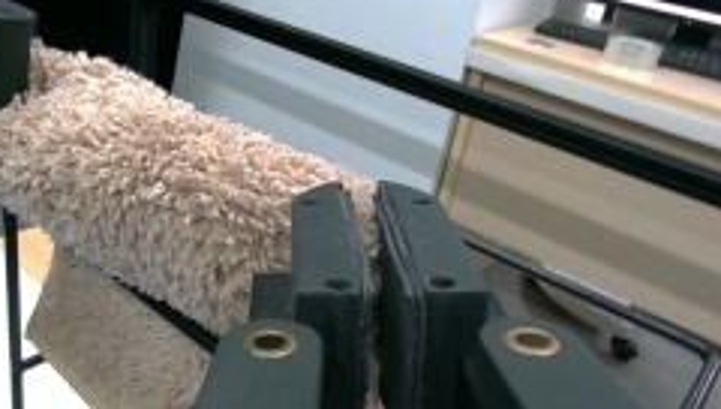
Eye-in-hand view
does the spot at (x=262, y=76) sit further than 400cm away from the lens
no

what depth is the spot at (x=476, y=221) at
151cm

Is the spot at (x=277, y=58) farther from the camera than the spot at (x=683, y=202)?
yes

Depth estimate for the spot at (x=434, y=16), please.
137cm

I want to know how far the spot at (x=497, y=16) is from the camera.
140cm

